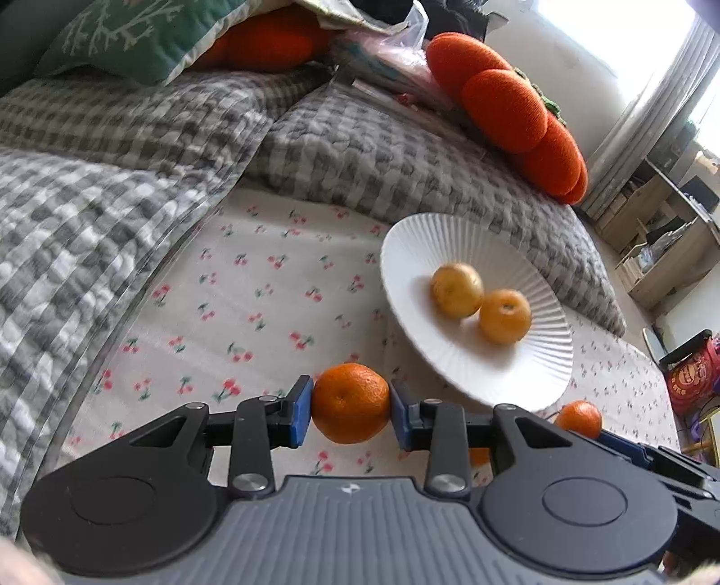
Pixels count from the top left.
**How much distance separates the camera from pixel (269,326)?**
24.0 cm

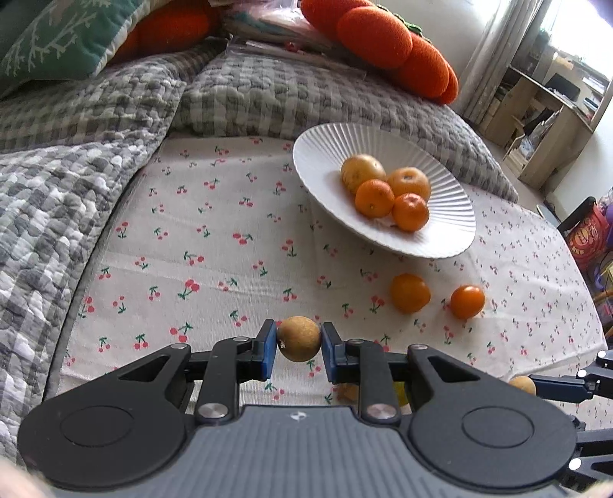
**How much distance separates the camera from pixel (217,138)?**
31.6 cm

